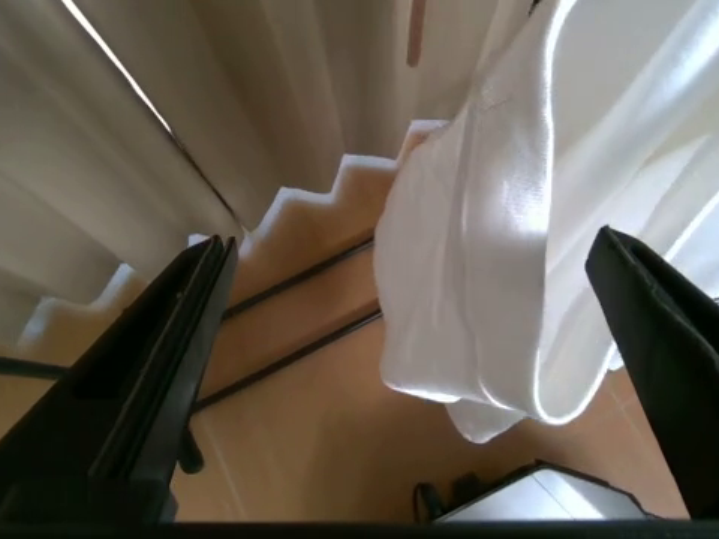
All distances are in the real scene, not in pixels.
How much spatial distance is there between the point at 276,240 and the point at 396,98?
1.446ft

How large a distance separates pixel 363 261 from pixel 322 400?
334mm

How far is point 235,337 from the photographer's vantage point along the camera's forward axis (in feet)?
3.678

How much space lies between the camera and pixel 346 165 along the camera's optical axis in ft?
4.048

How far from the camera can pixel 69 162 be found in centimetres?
78.3

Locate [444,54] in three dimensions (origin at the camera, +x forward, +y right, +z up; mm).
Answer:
(951, 167, 425)

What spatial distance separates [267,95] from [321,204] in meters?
0.418

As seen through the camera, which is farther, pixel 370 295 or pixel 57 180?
pixel 370 295

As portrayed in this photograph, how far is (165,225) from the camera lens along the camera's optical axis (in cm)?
105.5

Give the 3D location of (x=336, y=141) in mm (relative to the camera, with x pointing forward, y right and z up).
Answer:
(1056, -51, 279)

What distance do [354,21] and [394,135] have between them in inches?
15.16

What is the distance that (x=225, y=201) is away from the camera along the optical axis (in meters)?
0.983

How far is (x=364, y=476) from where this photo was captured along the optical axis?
3.318 feet

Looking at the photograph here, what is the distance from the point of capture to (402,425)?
3.421ft

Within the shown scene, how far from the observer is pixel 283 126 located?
912 millimetres

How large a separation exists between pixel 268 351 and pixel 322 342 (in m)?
0.124

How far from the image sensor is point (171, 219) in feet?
3.421

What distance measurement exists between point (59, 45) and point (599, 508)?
1.007 m

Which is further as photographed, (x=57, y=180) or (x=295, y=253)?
(x=295, y=253)

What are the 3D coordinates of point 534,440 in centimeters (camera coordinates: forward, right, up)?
(102.5, 37.4, -36.8)

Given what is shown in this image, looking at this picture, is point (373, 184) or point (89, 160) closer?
point (89, 160)
